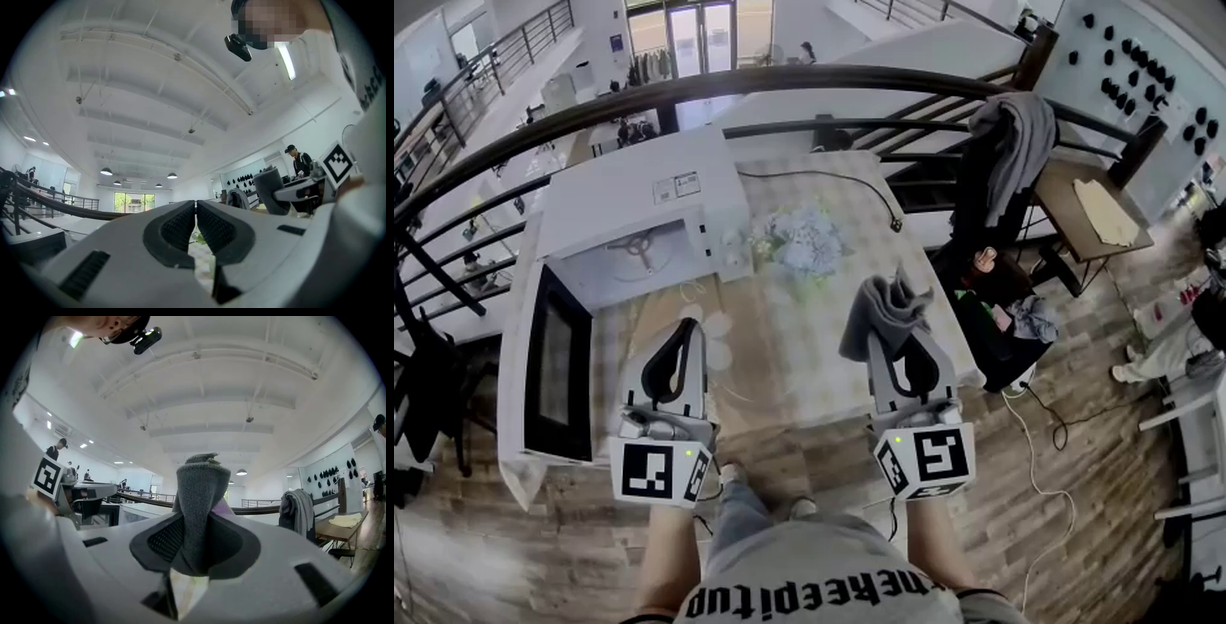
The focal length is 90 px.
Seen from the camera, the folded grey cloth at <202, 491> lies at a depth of 0.3 feet.
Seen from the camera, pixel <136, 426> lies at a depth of 10.3 feet.
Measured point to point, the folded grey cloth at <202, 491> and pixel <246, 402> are 9.7 feet apart.
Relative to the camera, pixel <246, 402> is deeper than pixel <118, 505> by 5.0 feet.
